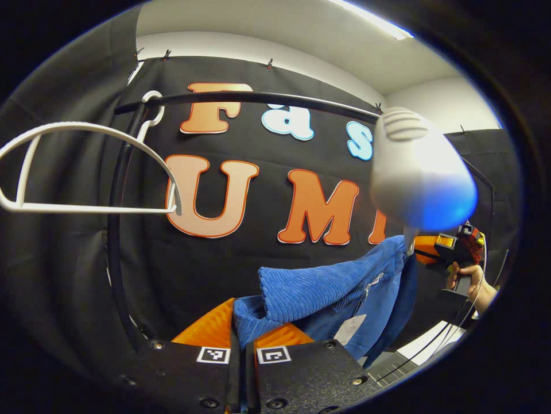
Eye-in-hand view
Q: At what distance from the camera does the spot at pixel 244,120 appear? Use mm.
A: 617
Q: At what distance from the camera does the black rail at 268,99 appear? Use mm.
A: 187
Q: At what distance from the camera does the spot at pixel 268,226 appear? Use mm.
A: 648
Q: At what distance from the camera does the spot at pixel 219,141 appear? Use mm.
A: 585
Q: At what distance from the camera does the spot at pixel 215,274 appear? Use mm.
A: 612
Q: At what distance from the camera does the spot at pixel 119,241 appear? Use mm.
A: 166
